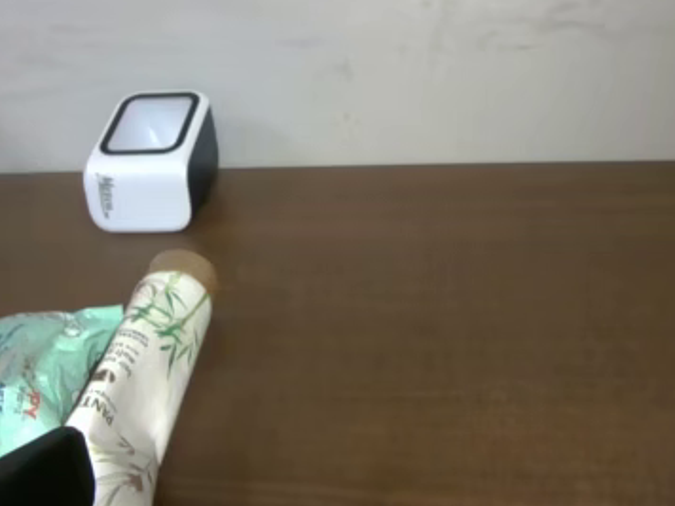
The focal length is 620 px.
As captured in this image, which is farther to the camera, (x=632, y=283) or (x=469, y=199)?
(x=469, y=199)

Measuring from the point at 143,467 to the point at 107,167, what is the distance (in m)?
0.315

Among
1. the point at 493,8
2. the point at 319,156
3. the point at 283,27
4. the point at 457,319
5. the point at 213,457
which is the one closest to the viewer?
the point at 213,457

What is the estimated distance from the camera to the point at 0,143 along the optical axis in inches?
26.96

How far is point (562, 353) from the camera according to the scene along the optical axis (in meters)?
0.360

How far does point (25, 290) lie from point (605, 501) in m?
0.419

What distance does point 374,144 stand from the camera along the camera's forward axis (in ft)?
2.025

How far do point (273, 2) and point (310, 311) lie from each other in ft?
0.998

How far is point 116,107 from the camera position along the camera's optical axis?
2.105 feet

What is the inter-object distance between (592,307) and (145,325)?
27.6cm

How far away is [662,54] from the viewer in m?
0.524

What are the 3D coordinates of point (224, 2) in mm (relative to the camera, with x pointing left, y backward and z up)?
(102, -568, 230)

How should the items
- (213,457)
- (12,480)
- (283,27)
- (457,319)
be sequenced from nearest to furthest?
1. (12,480)
2. (213,457)
3. (457,319)
4. (283,27)

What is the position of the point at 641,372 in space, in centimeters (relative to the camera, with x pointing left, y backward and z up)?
(-17.4, -33.9, -6.8)

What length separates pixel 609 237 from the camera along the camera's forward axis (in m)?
0.467

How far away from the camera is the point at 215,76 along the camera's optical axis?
0.608 metres

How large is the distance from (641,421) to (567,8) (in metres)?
0.371

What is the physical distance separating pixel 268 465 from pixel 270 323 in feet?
0.388

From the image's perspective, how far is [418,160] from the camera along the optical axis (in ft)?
2.027

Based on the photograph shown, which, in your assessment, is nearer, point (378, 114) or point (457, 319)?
point (457, 319)

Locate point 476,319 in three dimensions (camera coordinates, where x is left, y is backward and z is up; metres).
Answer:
(-0.092, -0.397, -0.043)

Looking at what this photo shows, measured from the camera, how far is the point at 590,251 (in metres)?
0.453

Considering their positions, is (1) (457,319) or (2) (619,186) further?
(2) (619,186)
